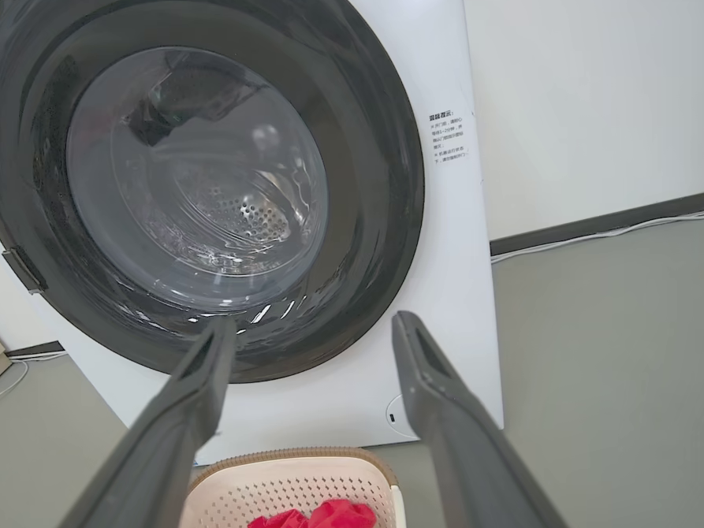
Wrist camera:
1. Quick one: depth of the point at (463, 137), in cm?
The camera is 41.4 cm from the point at (463, 137).
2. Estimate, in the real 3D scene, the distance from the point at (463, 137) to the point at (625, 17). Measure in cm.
It comes to 80.2 cm.
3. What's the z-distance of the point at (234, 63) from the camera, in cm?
40.6 cm, roughly.
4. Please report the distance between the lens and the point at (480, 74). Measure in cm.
The depth is 94.4 cm.
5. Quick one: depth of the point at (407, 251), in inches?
Close to 17.5 in.
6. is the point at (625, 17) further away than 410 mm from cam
Yes.
